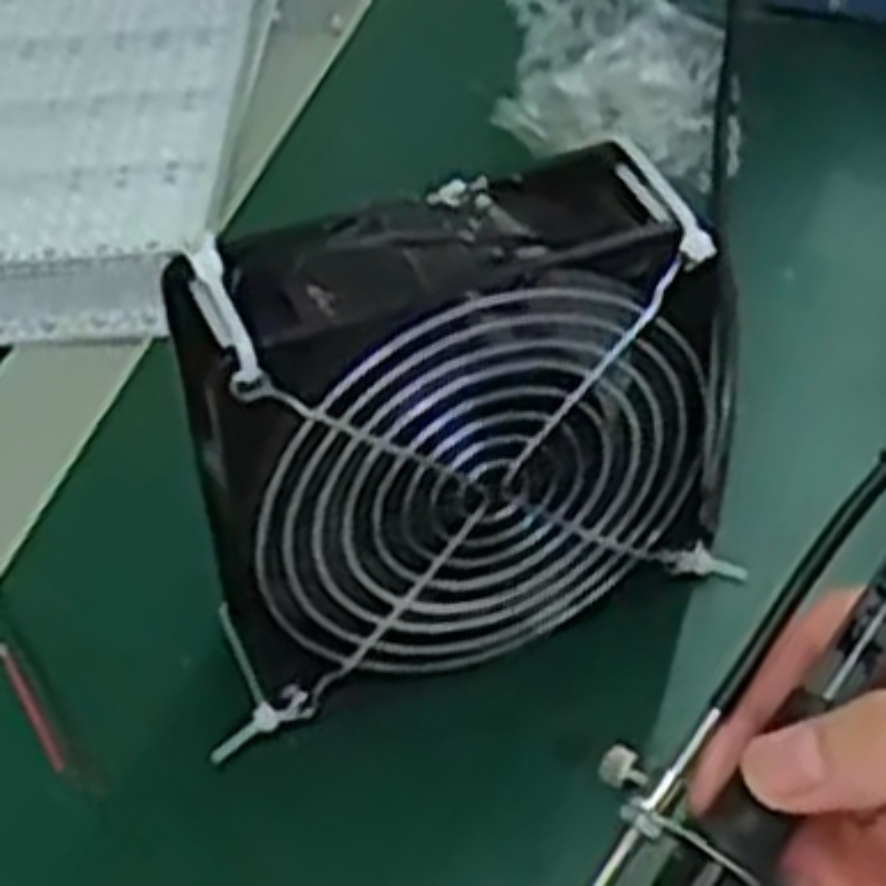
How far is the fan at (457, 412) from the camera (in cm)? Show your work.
Edge pixels: (204, 503), (726, 371)
Physical size: about 12.9 cm
Apparent size = sqrt((726 - 204)^2 + (503 - 371)^2) = 538 px
Focal length: about 1730 px
Depth = focal length * physical size / apparent size = 1730 * 12.9 / 538 = 41.5 cm
